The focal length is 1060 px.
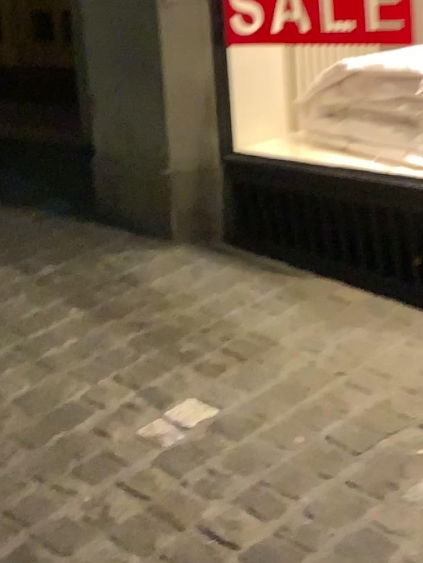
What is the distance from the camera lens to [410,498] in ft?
6.94

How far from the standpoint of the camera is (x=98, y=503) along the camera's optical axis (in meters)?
2.13

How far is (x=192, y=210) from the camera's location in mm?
3399

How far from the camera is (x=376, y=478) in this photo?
218 cm

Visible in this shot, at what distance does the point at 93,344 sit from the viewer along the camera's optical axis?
2798 mm

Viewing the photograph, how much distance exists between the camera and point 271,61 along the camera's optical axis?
3.36 meters

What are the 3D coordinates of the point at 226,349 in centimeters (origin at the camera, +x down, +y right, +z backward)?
(17, 4, -274)

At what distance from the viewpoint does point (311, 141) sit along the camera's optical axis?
130 inches

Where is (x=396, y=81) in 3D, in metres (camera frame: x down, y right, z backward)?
(-0.56, 0.52, -2.99)

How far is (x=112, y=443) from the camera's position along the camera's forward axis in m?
2.34

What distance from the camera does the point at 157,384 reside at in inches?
102
